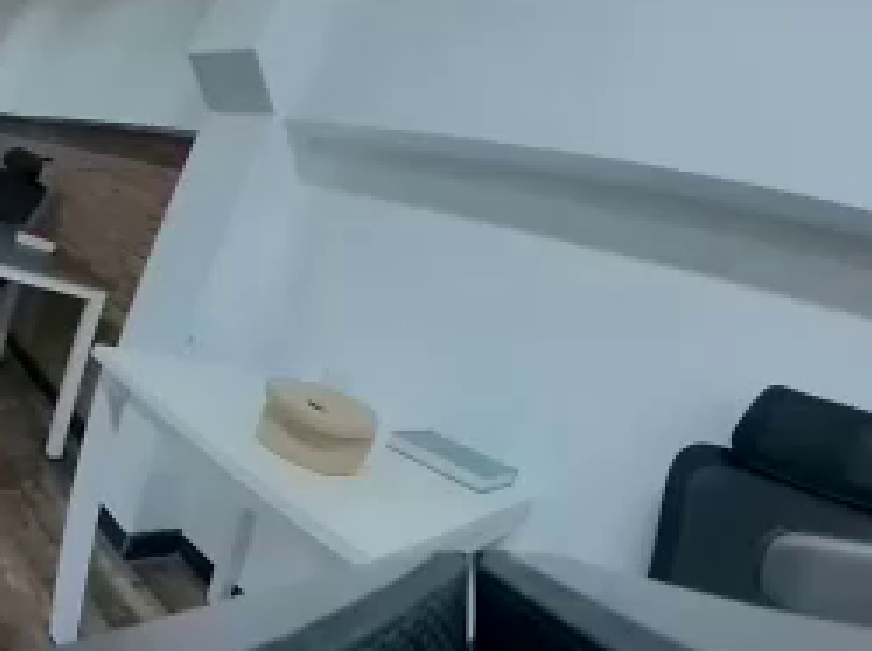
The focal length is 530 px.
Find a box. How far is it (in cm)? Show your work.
Location: (323, 421)
Edges: (262, 409), (372, 446)
Size in the image = sqrt((372 - 262)^2 + (446 - 409)^2) = 116 px
True size ≈ 19.0 cm
Distance from the camera = focal length * true size / size in the image = 530 * 19.0 / 116 = 86.8 cm
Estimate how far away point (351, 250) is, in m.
1.49
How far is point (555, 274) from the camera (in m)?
1.18
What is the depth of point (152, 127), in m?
2.11
